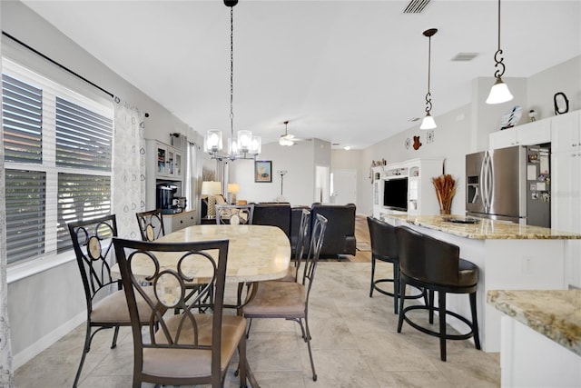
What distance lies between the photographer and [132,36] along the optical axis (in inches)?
92.5

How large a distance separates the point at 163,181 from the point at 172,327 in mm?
3404

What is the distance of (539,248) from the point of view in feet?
6.21

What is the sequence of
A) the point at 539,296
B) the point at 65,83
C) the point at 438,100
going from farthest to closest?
the point at 438,100
the point at 65,83
the point at 539,296

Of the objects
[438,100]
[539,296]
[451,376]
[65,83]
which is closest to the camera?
[539,296]

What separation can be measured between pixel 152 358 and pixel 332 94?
4.54 m

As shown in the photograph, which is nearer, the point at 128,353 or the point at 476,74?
the point at 128,353

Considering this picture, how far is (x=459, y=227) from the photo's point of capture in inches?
81.4

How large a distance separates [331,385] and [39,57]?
299 cm

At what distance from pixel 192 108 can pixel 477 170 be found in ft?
14.7

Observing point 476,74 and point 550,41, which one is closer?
point 550,41

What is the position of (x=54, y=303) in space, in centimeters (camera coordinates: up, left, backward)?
(-85, 182, -208)

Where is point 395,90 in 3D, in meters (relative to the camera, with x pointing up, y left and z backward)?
(1.70, -1.72, -4.45)

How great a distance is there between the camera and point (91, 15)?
2023mm

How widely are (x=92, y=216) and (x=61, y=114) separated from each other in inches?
39.3

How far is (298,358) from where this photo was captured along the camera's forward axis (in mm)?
1896

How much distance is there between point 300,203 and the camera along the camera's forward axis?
8.84 m

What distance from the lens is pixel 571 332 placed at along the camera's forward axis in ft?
1.65

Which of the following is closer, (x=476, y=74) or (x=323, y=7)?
(x=323, y=7)

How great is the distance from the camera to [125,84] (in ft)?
10.5

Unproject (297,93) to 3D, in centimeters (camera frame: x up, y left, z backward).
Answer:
(170, -12, -458)

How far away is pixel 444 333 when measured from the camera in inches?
72.4

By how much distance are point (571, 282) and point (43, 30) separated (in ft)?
17.4
